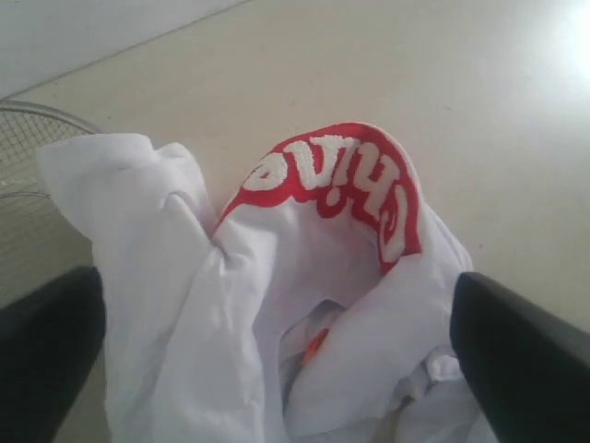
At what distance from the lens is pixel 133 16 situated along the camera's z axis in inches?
15.31

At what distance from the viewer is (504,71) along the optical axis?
1.897 ft

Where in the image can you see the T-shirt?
[277, 314]

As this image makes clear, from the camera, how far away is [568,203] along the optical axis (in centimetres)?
53.6

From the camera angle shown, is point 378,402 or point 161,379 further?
point 378,402

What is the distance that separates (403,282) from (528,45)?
0.453 m

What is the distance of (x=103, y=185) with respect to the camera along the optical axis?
30.7 centimetres

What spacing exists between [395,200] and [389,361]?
0.124 m

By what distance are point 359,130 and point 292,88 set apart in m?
0.123

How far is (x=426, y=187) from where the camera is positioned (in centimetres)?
47.9

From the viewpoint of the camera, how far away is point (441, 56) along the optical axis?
21.67 inches

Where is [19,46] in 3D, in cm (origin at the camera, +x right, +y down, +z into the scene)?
(-20.1, -11.3, 33.7)

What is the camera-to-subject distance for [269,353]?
0.369 meters

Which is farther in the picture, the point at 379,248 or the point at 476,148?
the point at 476,148

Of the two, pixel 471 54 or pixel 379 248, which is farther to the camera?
pixel 471 54

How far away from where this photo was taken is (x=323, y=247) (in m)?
0.409

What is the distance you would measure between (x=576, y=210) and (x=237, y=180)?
0.403m

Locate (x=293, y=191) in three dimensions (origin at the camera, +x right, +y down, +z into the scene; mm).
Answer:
(0, -7, 337)
